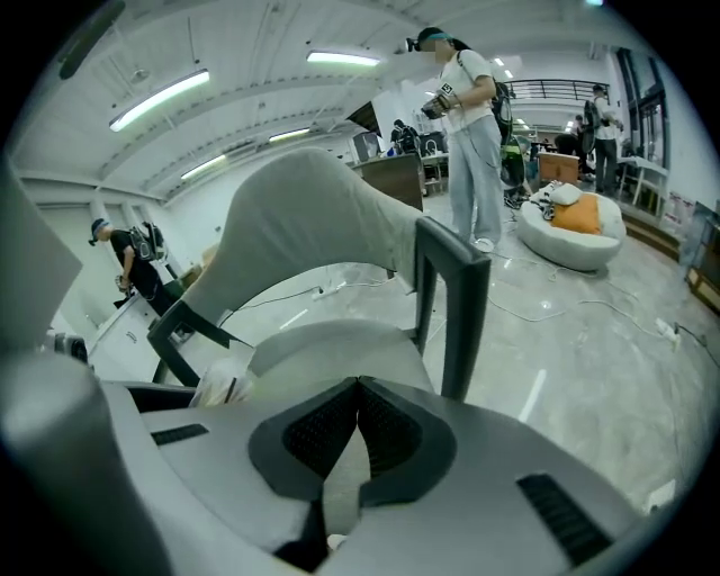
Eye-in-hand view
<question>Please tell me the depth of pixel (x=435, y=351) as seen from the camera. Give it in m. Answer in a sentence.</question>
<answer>Along the camera's viewing axis, pixel (x=435, y=351) is 0.748 m out.</answer>
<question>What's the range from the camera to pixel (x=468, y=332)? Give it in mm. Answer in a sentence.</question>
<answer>Pixel (x=468, y=332) sits 116 mm from the camera.</answer>
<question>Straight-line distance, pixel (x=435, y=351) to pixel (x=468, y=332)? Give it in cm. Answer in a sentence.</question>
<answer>The Euclidean distance from pixel (x=435, y=351) to pixel (x=468, y=332) measures 73.1 cm.</answer>
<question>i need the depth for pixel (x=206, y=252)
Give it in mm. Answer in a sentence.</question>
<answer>Measured from the camera, pixel (x=206, y=252) is 2878 mm away.</answer>
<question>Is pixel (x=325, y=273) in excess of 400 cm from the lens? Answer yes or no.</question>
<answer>no</answer>
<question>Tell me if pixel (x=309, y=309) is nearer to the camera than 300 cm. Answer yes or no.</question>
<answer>yes</answer>
